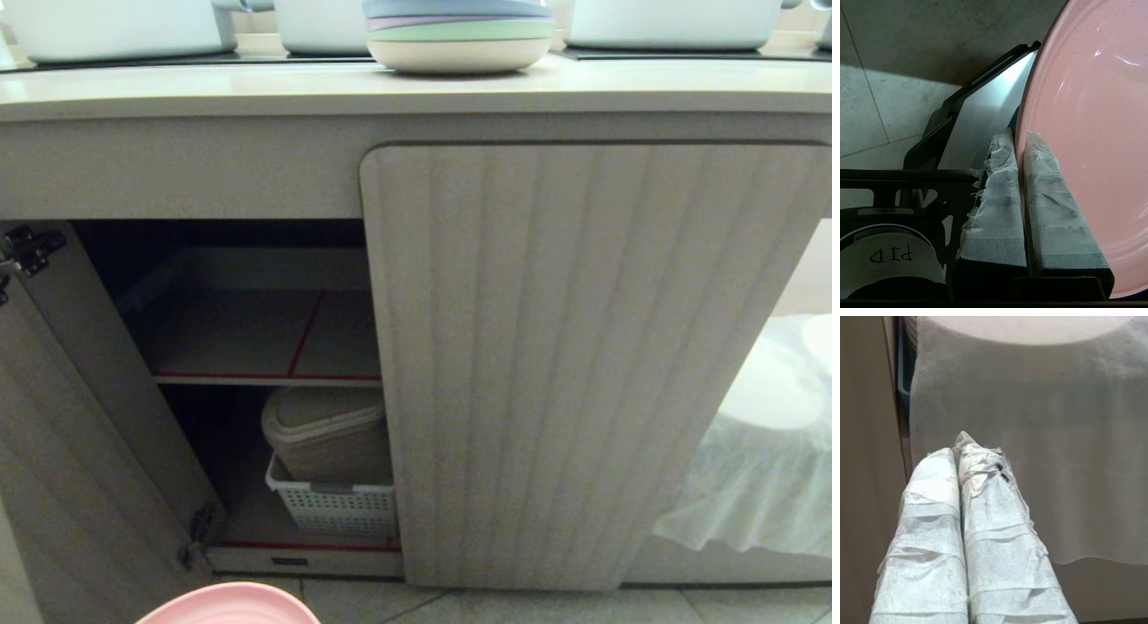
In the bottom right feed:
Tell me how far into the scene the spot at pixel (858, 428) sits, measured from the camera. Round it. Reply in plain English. It's about 44 cm away.
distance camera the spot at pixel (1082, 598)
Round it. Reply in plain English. 67 cm.
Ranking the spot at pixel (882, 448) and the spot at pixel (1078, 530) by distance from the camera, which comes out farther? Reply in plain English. The spot at pixel (1078, 530), I'd say.
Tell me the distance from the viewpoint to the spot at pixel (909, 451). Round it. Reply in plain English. Close to 48 cm.
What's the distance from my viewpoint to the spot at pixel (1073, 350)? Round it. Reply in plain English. Its depth is about 45 cm.
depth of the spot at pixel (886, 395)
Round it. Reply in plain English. Depth: 42 cm.
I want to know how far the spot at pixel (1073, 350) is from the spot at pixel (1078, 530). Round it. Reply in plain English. Roughly 20 cm.
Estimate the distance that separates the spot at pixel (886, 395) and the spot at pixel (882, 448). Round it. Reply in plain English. Approximately 6 cm.
